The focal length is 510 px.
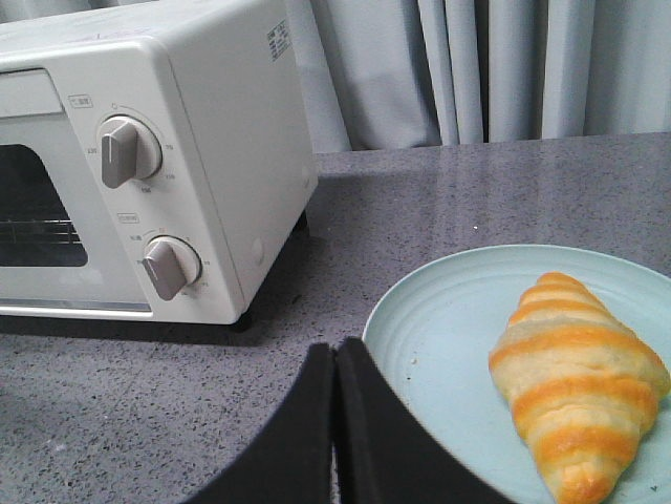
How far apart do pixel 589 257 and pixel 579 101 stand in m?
0.305

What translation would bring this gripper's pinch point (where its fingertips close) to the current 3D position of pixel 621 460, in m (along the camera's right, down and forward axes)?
(0.122, 0.064, 0.109)

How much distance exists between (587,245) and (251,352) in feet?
0.885

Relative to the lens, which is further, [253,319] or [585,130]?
[585,130]

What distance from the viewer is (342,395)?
8.9 cm

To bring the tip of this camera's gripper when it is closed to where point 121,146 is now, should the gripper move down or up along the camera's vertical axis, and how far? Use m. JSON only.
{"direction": "up", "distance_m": 0.080}

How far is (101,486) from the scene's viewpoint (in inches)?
11.16

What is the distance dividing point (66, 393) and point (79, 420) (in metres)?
0.032

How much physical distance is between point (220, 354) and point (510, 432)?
0.195 m

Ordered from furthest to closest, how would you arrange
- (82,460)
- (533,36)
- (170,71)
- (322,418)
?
(533,36)
(82,460)
(170,71)
(322,418)

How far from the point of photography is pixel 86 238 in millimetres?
339

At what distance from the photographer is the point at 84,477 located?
0.954 ft

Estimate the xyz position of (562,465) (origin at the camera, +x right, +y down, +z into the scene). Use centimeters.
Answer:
(9.7, 9.8, 22.6)

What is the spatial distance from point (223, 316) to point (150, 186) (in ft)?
0.318

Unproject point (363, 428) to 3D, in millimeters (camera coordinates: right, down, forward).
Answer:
(4, 28, 78)

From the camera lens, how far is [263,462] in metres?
0.070

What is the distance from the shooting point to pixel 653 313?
1.035 feet

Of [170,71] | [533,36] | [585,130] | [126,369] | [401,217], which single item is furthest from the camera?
[585,130]

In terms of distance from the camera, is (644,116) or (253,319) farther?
(644,116)

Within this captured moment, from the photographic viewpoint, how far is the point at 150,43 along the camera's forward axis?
257 mm

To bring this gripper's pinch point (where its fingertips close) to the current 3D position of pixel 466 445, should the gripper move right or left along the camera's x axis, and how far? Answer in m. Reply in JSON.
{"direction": "right", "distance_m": 0.064}

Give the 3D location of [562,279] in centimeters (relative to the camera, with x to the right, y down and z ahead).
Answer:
(13.9, 2.4, 32.3)

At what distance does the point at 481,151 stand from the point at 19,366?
48.8 centimetres

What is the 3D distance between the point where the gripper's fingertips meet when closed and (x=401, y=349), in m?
0.218

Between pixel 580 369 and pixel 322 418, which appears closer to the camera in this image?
pixel 322 418

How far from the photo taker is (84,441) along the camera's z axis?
313mm

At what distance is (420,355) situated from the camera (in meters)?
0.324
